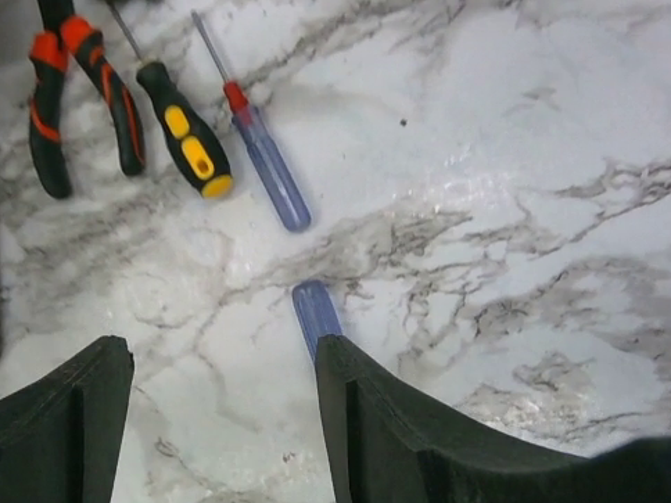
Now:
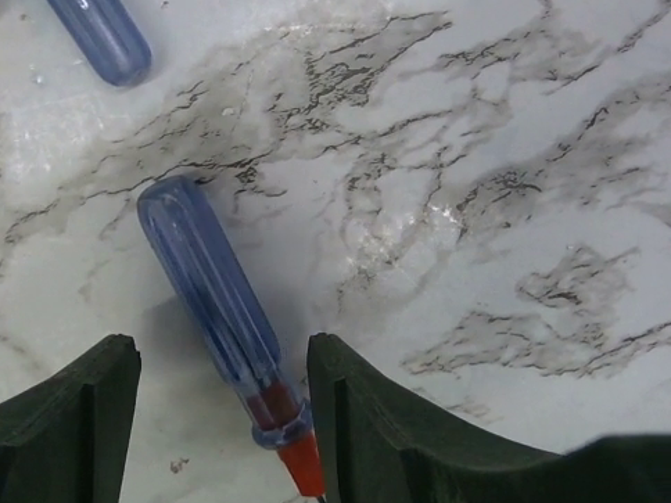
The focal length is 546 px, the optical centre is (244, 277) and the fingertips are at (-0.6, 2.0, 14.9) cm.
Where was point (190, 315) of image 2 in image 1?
[307, 358]
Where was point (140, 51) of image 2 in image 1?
[306, 217]
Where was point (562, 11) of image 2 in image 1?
[536, 217]
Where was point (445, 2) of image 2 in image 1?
[469, 207]
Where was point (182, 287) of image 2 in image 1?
[308, 337]
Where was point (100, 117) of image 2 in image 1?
[279, 246]
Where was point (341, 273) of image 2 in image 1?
[401, 348]
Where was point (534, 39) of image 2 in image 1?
[520, 230]
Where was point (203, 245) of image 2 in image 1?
[323, 316]
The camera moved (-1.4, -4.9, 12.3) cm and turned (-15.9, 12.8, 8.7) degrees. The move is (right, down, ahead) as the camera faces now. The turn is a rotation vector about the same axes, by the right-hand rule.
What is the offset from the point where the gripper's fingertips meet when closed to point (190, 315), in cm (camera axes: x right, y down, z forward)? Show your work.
Same point in image 1: (307, 358)
Lens distortion: small
Without the rotation = (307, 358) rotated by (15.9, -12.8, -8.7) degrees = (184, 204)
Parallax in y = 204 − 315 = -111 px
Pixels from centre = 204 − 277 = -73 px
Depth = (focal length × move down − pixels from centre × move ahead) / parallax = (546 × (-4.9) − (-73) × 12.3) / (-111) = (-2675.4 − (-897.9)) / (-111) = -1777.5 / (-111) = 16.0 cm
Right of the camera = (x − centre x) × depth / focal length = (190 − 244) × 16.0 / 546 = -1.6 cm
Down from the camera = (y − centre y) × depth / focal length = (315 − 277) × 16.0 / 546 = 1.1 cm
Offset = (right, down, depth) − fingertips = (-1.6, 1.1, 16.0) − (-0.6, 2.0, 14.9) = (-1.0, -0.9, 1.1) cm
If I closed now, would that point be between the fingertips? maybe
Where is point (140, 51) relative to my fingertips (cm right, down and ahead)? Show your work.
Same point in image 1: (306, 217)
Lens distortion: small
Without the rotation = (306, 217) rotated by (15.9, -12.8, -8.7) degrees = (160, 54)
Parallax in x = 160 − 140 = 20 px
Pixels from centre = 160 − 244 = -84 px
Depth = (focal length × move right − pixels from centre × move ahead) / parallax = (546 × (-1.4) − (-84) × 12.3) / 20 = (-764.4 − (-1033.2)) / 20 = 268.8 / 20 = 13.4 cm
Right of the camera = (x − centre x) × depth / focal length = (140 − 244) × 13.4 / 546 = -2.6 cm
Down from the camera = (y − centre y) × depth / focal length = (51 − 277) × 13.4 / 546 = -5.5 cm
Offset = (right, down, depth) − fingertips = (-2.6, -5.5, 13.4) − (-0.6, 2.0, 14.9) = (-2.0, -7.5, -1.5) cm
If I closed now, would that point be between the fingertips? no
